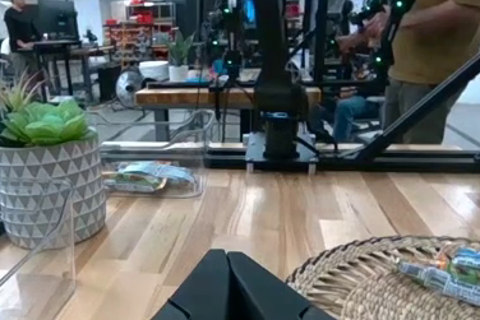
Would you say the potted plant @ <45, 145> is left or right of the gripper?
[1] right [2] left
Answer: 2
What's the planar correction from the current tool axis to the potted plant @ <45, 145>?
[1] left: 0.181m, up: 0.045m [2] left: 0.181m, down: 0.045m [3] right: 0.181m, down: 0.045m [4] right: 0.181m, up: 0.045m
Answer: 2
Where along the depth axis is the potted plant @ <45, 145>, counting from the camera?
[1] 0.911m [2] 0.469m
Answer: 2
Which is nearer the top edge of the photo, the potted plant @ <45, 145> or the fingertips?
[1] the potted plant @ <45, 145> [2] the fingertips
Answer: 1
